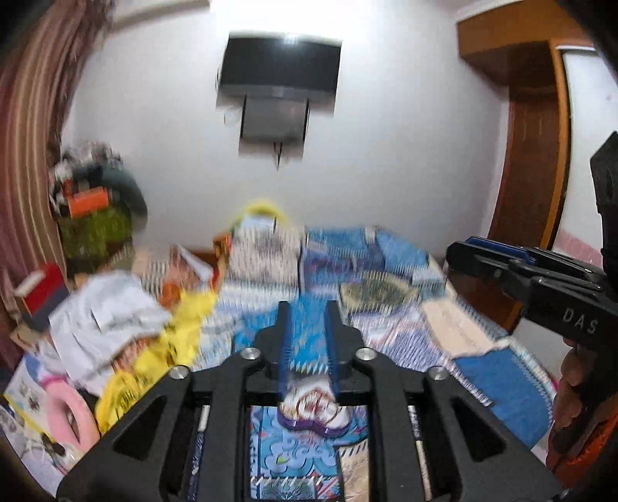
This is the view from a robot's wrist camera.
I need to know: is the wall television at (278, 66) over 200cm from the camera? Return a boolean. false
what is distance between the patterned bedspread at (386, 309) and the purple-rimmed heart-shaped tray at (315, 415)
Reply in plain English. The estimated distance from the purple-rimmed heart-shaped tray at (315, 415) to the patterned bedspread at (386, 309) is 33cm.
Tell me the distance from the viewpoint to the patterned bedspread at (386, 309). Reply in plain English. The patterned bedspread at (386, 309) has a depth from the camera of 52cm.
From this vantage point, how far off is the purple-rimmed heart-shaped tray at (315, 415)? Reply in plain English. By my estimate, the purple-rimmed heart-shaped tray at (315, 415) is 25cm from the camera.
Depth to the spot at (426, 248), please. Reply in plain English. Looking through the camera, the spot at (426, 248) is about 191cm away.
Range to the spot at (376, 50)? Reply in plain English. Looking through the camera, the spot at (376, 50) is about 119cm away.
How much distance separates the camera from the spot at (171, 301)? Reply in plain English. The distance from the camera to the spot at (171, 301) is 77cm.
